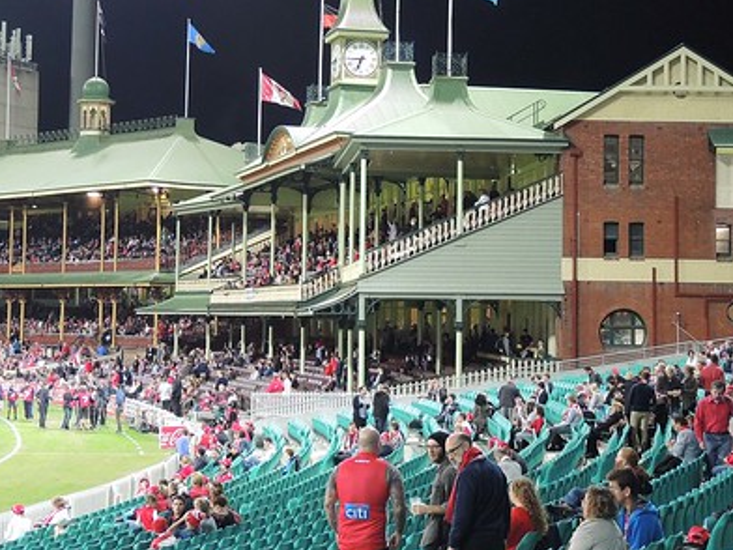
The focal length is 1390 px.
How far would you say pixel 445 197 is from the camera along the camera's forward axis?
48731mm

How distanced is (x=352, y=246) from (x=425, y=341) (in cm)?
405

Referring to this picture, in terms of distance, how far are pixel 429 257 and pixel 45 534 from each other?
22567 millimetres

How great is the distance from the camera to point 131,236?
72764mm

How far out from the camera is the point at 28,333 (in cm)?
7271

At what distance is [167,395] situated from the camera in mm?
43708

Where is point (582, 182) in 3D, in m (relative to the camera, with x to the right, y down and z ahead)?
(6.64, -2.85, 42.81)

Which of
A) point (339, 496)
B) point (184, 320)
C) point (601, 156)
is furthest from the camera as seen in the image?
point (184, 320)

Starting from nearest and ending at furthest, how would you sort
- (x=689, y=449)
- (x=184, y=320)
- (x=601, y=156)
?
(x=689, y=449) < (x=601, y=156) < (x=184, y=320)

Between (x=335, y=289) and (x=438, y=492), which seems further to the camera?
(x=335, y=289)

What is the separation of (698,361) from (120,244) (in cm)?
4735

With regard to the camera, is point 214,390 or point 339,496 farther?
point 214,390

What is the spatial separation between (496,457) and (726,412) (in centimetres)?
354

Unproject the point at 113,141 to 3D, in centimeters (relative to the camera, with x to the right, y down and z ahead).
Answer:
(-1432, -755, 7837)

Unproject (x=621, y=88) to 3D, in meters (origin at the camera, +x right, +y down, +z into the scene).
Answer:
(7.75, -5.65, 42.16)

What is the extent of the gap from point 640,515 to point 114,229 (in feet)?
199

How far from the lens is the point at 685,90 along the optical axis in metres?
42.5

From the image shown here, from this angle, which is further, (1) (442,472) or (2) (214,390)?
(2) (214,390)

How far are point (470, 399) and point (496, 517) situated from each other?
24.3 metres

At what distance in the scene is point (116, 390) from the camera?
46760 millimetres

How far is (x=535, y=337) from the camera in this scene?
45.8 m

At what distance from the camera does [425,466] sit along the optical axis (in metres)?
20.0

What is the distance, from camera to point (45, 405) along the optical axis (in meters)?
45.1
